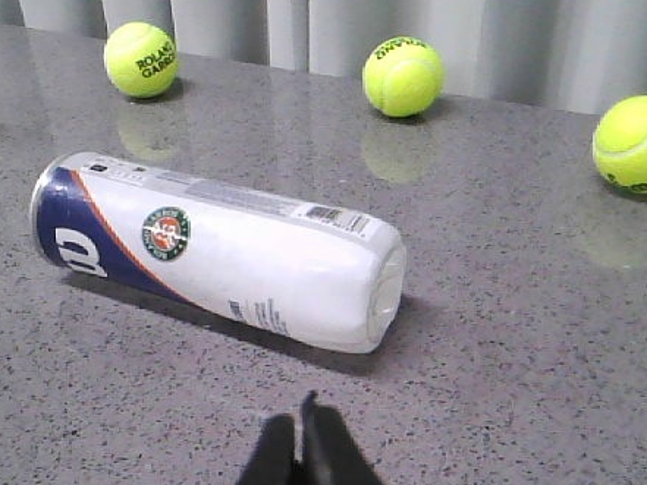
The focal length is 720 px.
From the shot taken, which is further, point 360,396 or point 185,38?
point 185,38

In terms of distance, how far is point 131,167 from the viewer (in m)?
0.41

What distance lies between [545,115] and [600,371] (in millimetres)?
331

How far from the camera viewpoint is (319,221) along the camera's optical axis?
0.36 meters

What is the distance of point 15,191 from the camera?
0.54 m

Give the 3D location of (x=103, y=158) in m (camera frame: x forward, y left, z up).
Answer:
(0.419, 0.129, 0.049)

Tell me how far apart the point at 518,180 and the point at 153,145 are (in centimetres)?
29.8

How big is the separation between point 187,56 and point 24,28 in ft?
0.79

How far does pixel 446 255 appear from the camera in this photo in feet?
1.53

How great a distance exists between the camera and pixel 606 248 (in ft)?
1.56

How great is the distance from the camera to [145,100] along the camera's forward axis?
69.3 centimetres

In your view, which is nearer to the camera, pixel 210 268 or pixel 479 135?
pixel 210 268

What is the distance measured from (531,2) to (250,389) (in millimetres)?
454

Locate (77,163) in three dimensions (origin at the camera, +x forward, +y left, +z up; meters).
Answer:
(0.411, 0.141, 0.045)

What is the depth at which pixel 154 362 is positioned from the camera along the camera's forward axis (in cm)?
38.3

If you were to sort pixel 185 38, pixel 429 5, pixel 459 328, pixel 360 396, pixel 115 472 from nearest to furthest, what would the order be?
pixel 115 472
pixel 360 396
pixel 459 328
pixel 429 5
pixel 185 38

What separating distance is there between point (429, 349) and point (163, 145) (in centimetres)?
32.3

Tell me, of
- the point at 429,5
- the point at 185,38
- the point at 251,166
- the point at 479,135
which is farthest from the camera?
the point at 185,38

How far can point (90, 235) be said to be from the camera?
0.40 metres

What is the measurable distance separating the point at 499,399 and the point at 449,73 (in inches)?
16.14

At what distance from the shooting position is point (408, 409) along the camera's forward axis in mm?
355

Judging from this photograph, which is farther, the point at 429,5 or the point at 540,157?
the point at 429,5

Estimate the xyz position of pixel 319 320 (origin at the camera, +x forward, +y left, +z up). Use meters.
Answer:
(0.347, 0.002, -0.038)
